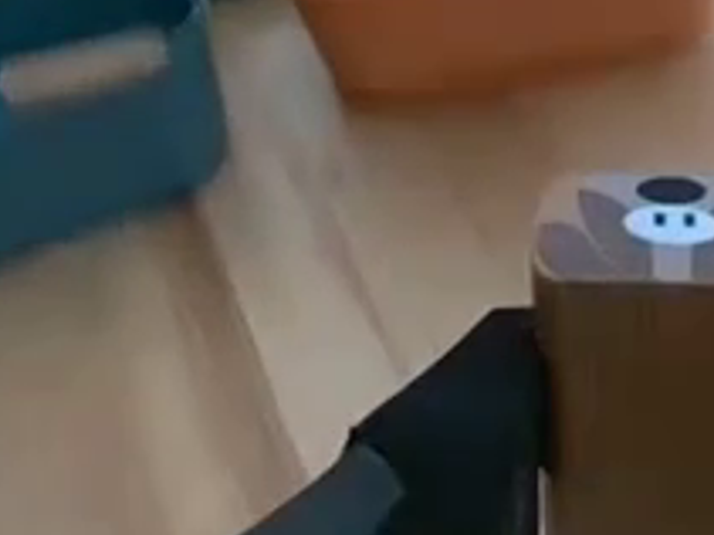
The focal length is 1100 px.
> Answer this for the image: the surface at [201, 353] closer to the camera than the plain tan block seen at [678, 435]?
No
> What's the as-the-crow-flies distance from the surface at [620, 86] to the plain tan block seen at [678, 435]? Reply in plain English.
Just about 403 mm.
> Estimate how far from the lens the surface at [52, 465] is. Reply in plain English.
It's about 412 mm away.
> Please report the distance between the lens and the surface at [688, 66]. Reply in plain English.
Roughly 472 mm.
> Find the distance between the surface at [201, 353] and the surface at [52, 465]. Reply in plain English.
Estimated: 62 mm.
